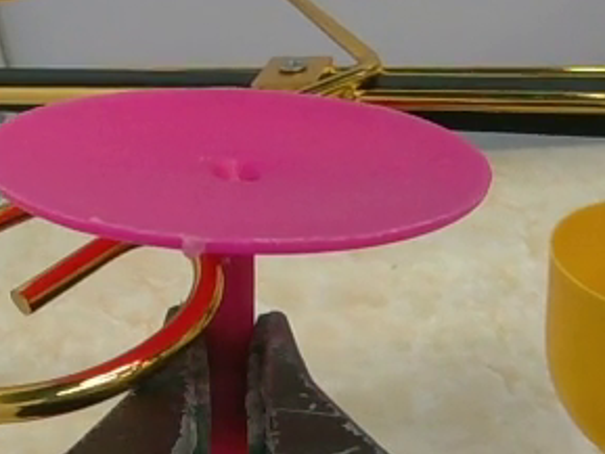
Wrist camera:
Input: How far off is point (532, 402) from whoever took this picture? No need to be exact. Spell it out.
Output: forty-nine centimetres
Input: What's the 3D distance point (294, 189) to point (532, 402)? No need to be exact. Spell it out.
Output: forty-one centimetres
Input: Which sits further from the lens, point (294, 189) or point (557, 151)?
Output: point (557, 151)
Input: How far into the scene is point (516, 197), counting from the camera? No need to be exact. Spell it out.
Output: sixty-eight centimetres
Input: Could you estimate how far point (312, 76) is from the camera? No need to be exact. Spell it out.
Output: twenty centimetres
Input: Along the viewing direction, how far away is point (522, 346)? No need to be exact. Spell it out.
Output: fifty-three centimetres
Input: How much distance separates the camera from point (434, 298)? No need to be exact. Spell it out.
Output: fifty-eight centimetres
